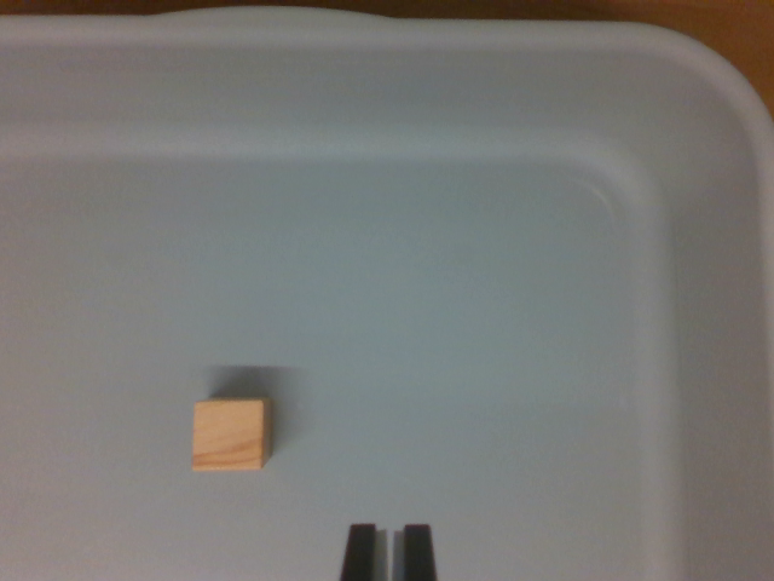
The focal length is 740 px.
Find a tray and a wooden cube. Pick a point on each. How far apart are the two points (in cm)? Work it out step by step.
Tray: pixel (677, 242), depth ≈ 52.5 cm
Wooden cube: pixel (230, 436), depth ≈ 47.3 cm
Offset across the image ≈ 33.0 cm
Depth offset = 52.5 − 47.3 = 5.2 cm
Total distance = √(offset across the image² + depth offset²) = √(33.0² + 5.2²) = 33.4 cm
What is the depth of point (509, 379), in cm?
52.8
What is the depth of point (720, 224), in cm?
47.6
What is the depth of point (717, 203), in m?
0.477
